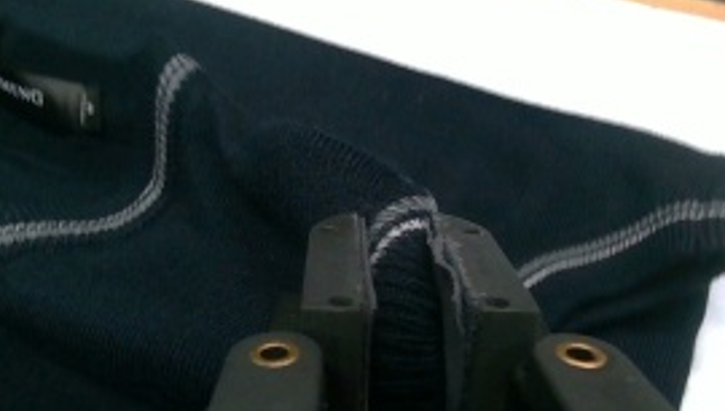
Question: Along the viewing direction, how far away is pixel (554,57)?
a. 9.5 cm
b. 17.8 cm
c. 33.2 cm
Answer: c

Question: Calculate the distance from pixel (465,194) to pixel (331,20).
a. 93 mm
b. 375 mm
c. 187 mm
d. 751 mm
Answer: c

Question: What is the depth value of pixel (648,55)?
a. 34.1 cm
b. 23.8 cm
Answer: a

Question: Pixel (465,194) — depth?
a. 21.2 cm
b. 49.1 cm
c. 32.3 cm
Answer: a

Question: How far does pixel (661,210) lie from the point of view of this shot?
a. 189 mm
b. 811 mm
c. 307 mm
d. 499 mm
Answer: a

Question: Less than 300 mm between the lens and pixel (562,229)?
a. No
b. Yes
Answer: b

